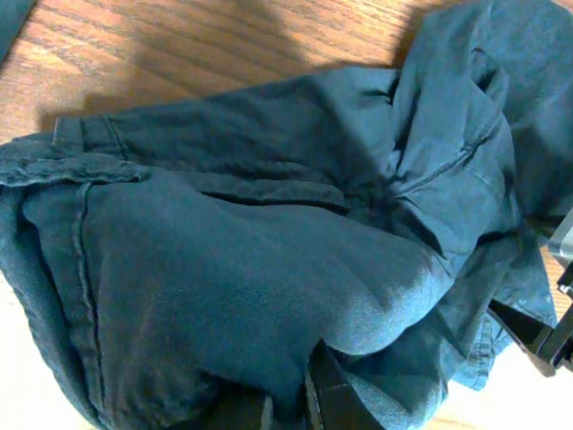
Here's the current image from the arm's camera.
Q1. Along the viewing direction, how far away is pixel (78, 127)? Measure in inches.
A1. 9.7 inches or so.

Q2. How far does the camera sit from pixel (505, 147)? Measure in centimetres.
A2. 32.3 centimetres, roughly.

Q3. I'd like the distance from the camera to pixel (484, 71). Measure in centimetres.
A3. About 31.7 centimetres from the camera.

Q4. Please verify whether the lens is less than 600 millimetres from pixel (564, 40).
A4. yes

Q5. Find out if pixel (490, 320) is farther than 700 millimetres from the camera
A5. no

